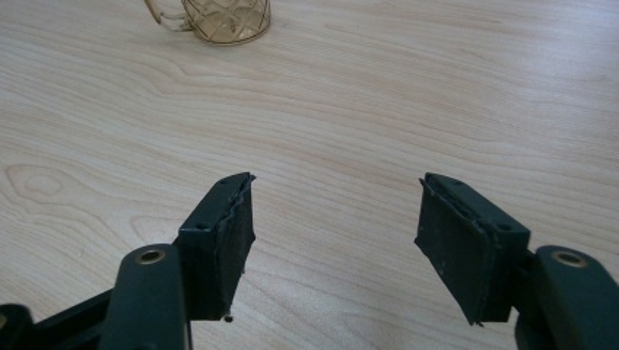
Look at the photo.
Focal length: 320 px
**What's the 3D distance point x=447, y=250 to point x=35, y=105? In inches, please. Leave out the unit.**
11.2

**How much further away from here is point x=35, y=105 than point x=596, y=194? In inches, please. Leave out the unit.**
2.6

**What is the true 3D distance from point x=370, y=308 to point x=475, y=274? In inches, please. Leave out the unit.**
2.7

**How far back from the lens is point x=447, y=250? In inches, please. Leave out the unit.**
3.4

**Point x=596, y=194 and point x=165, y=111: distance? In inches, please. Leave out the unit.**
10.2

